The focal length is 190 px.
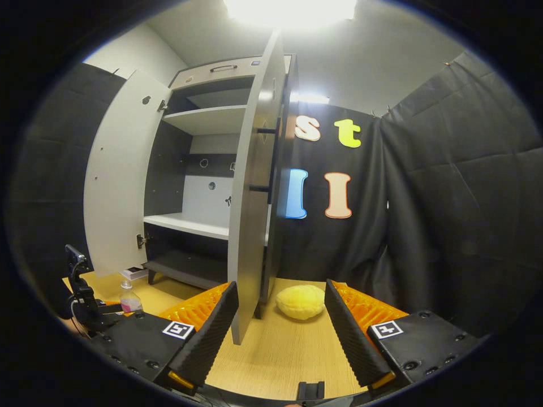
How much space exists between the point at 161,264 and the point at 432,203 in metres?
1.22

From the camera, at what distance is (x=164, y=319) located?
6.7 cm

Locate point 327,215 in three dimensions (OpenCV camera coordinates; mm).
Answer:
(313, 76, 963)

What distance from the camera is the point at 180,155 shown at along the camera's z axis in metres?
0.68

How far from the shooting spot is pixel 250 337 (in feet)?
1.39

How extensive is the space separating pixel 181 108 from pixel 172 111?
6.2 centimetres

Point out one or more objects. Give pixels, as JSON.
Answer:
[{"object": "bottle", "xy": [129, 299]}]

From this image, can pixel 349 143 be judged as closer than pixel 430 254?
No

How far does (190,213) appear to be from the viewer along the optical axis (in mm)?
767

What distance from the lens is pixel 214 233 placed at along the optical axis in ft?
1.65

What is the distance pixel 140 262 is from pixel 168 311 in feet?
2.31

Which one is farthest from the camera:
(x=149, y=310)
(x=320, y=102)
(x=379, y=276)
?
(x=320, y=102)

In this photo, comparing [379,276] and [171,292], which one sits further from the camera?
[379,276]

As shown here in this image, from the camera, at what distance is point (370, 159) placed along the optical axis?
1.00 meters

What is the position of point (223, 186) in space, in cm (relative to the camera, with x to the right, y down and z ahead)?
(-21.2, -8.6, 76.4)

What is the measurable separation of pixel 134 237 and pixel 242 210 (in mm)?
581

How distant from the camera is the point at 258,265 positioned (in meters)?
0.39

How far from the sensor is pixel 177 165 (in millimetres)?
683
